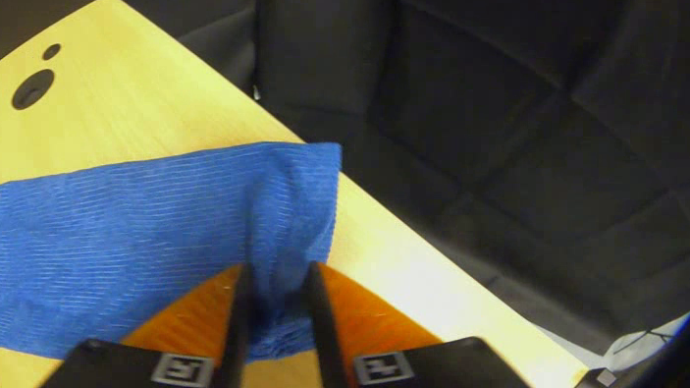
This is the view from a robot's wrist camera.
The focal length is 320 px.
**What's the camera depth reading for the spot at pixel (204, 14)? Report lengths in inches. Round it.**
Looks like 15 inches.

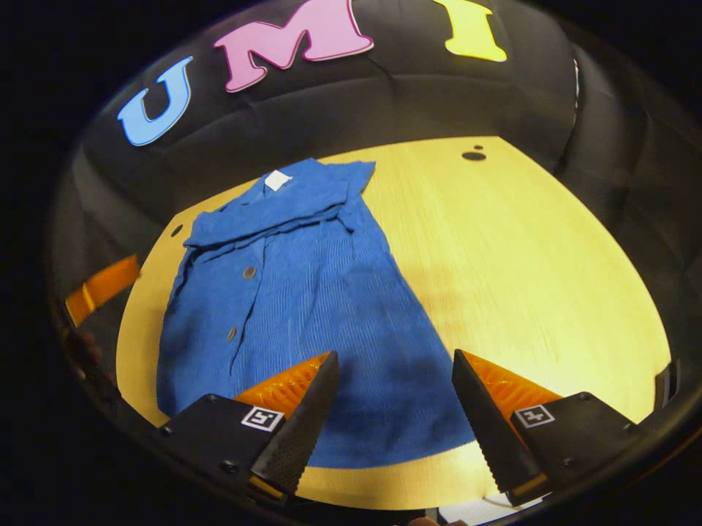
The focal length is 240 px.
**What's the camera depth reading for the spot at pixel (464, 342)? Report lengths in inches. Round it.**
Looks like 8 inches.

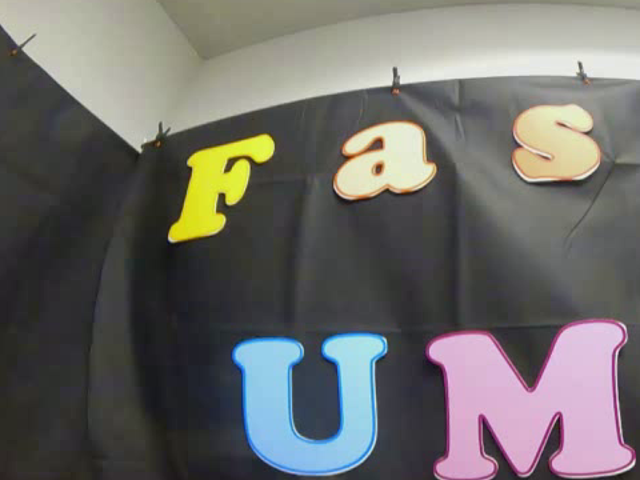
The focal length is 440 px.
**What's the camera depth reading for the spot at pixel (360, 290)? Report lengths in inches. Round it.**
Looks like 35 inches.

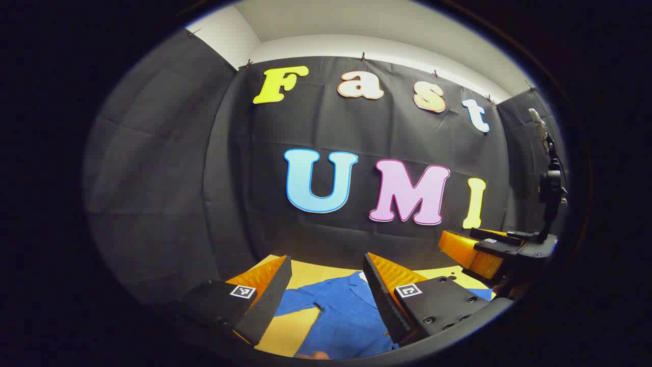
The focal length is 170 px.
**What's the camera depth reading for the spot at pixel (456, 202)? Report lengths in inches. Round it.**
Looks like 25 inches.

